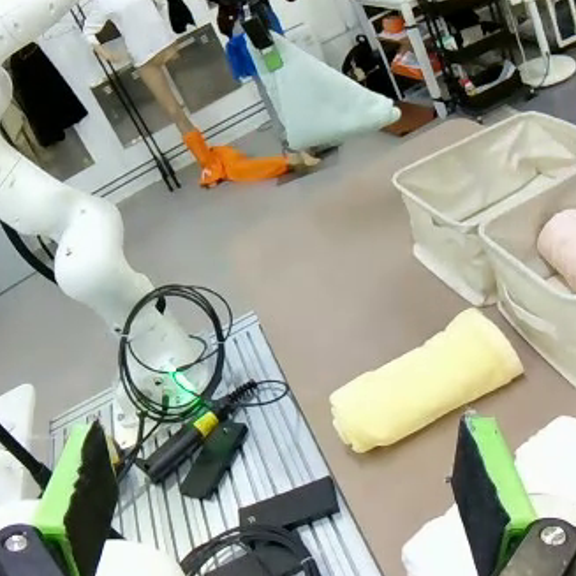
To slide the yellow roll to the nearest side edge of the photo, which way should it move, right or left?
right
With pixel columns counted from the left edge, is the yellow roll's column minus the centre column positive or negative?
positive
